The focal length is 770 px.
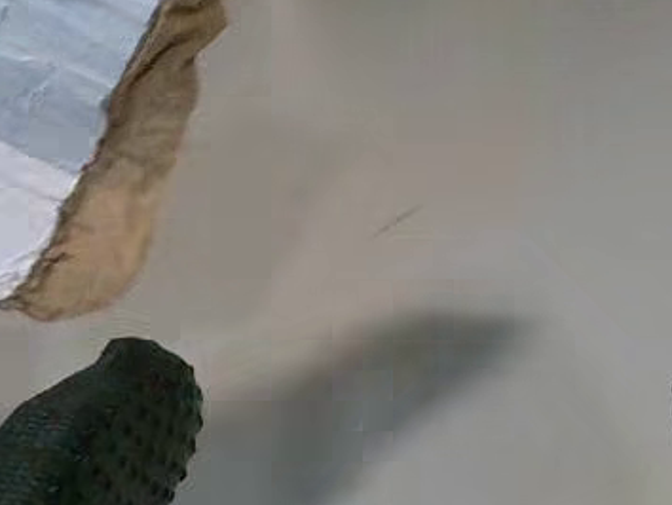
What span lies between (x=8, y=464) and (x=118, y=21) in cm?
10.0

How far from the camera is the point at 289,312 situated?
27.7 centimetres

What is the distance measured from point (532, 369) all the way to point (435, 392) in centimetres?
3.1

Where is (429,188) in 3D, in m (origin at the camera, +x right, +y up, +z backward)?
(0.043, 0.028, -0.344)

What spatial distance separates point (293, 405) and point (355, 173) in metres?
0.161

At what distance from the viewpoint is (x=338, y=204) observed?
0.344 m

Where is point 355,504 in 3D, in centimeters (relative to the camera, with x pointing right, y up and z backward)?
(0.5, -6.6, -19.6)

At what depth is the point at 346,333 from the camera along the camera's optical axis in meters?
0.260

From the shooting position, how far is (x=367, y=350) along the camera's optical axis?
0.250m

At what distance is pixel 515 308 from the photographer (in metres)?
0.256

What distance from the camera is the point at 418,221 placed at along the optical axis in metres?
0.320

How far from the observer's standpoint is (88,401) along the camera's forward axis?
80 mm

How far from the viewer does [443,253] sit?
11.59 inches

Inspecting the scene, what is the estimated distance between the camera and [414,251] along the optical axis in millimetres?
299

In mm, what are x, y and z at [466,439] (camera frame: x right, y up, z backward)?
(36, -52, -208)
